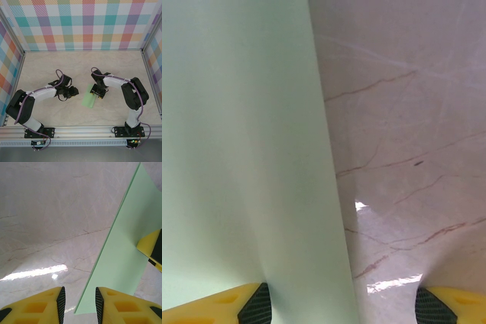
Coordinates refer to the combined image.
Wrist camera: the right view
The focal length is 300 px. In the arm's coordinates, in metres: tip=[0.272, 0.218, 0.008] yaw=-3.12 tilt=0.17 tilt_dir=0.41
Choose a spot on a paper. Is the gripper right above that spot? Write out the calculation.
Paper: pixel (215, 152)
Going straight down, the gripper lands at: (346, 297)
Error right in the image ≈ -0.031 m
Error up in the image ≈ 0.048 m
Image right, in the arm's axes = (cos(yaw), sin(yaw)) = (cos(-3.12), sin(-3.12)) = (-1.000, -0.022)
Image up, in the arm's axes = (-sin(yaw), cos(yaw)) = (0.022, -1.000)
Move = error right × image right + error up × image up = -0.031 × (-1.000, -0.022) + 0.048 × (0.022, -1.000) = (0.032, -0.047) m
New position = tip + move = (0.272, 0.218) + (0.032, -0.047) = (0.304, 0.171) m
Distance to move = √(0.032² + (-0.047)²) = 0.057 m
Lined up (within 0.02 m)? 0.057 ≥ 0.02, so no
